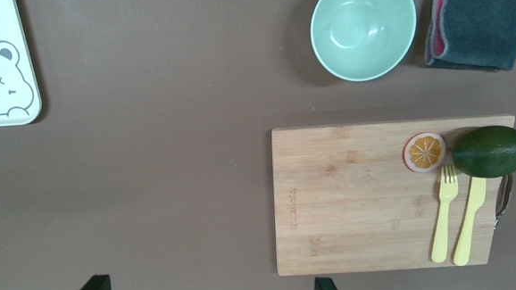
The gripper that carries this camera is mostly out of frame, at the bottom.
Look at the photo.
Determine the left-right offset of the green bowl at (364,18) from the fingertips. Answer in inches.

right by 6.7

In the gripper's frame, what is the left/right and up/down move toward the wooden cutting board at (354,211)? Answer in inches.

right by 7.3, down by 2.2

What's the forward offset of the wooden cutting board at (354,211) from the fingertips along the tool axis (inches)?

13.5

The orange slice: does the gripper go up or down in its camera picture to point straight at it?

up

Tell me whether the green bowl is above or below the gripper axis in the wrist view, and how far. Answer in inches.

up by 8.1

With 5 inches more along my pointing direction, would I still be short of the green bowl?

yes

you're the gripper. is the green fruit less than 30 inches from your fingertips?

yes

